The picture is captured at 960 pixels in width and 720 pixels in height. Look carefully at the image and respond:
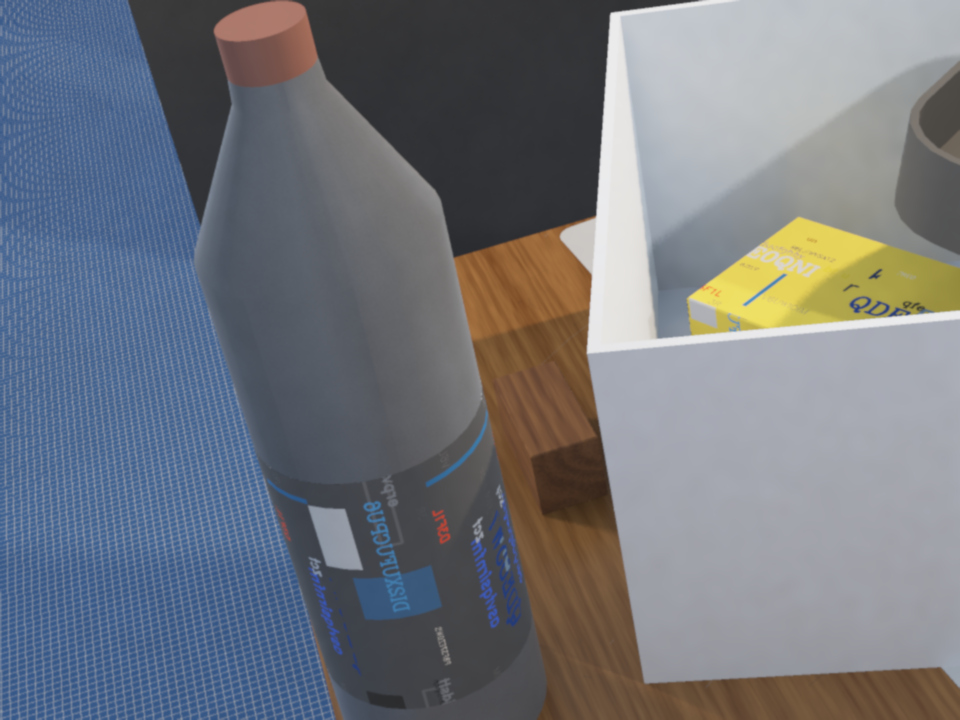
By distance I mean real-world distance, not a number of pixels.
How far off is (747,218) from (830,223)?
0.147ft

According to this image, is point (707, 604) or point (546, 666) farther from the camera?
point (546, 666)

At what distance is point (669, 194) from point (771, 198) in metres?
0.055

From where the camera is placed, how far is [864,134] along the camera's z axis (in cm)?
84.2

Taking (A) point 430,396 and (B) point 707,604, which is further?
(B) point 707,604

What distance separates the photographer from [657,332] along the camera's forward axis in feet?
2.865

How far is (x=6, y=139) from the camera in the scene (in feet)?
10.346

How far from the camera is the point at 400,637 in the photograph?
60.9cm

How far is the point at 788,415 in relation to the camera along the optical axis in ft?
1.924

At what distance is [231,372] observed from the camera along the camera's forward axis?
1.865 ft

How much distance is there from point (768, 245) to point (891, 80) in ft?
0.356

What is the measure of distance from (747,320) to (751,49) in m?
0.153

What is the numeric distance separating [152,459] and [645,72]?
1.477 m

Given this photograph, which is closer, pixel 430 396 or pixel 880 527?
pixel 430 396

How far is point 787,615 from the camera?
2.113ft

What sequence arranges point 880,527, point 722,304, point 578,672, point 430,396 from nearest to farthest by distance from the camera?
1. point 430,396
2. point 880,527
3. point 578,672
4. point 722,304

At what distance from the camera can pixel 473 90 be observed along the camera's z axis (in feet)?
4.055

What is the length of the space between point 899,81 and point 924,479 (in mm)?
297

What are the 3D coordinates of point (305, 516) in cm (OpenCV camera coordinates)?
(-6.3, 5.7, 58.5)

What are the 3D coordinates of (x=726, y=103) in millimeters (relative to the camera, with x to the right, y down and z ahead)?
(128, -133, 839)

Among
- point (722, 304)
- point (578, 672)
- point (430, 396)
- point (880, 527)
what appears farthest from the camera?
point (722, 304)

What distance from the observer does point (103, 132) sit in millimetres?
3097

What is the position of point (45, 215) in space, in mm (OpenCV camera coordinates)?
(-767, -255, 2849)
